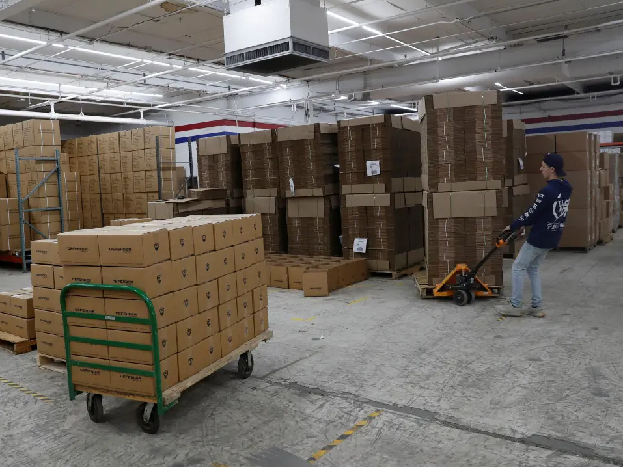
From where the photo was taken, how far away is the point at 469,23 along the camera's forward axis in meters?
10.4

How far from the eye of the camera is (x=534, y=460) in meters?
2.99

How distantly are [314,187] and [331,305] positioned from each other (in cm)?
257

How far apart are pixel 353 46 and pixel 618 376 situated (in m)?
9.63

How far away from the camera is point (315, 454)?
3.10 m

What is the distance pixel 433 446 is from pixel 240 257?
2.05 m

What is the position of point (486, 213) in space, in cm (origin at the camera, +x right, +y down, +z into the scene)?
(221, -26, 658)

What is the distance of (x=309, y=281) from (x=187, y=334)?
3.98 metres

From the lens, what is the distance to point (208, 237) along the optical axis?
12.4 feet

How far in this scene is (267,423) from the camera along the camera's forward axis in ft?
11.5

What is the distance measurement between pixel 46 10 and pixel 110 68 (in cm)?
400

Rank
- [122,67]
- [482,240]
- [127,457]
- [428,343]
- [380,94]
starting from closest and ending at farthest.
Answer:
[127,457] < [428,343] < [482,240] < [122,67] < [380,94]

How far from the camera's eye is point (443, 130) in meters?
6.63

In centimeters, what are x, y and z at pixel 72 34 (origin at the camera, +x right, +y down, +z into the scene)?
(-384, -320, 803)

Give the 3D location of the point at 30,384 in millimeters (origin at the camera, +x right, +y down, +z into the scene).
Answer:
(-2473, 1331, 4410)

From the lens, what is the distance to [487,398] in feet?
12.6

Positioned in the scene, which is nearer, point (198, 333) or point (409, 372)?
point (198, 333)

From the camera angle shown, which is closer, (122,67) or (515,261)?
(515,261)

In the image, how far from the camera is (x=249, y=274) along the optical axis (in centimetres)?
437

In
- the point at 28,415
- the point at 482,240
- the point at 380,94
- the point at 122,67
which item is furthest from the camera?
the point at 380,94

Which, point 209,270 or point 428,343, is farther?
point 428,343

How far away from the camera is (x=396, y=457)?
3054 millimetres

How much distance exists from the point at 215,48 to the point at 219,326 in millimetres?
9106
